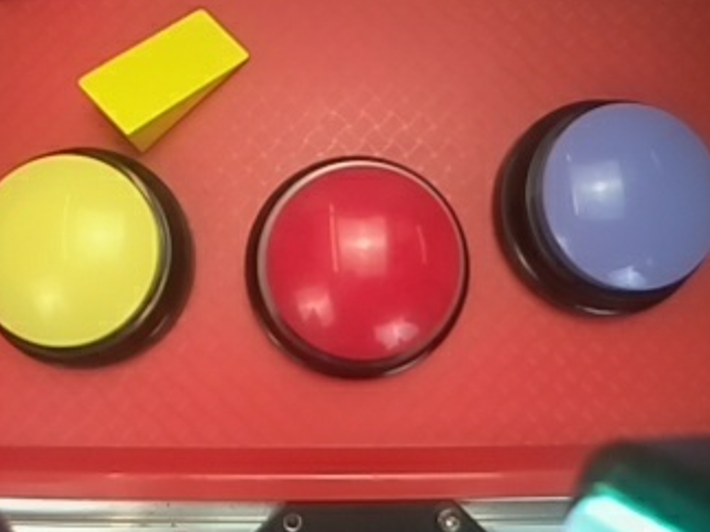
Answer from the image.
[INFO] the point at column 572, row 396 distance from viewpoint: 29.9 cm
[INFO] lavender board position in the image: lavender board not visible
[INFO] measured depth of the cube: 28.3 cm
[INFO] depth of the point at column 695, row 192: 28.6 cm
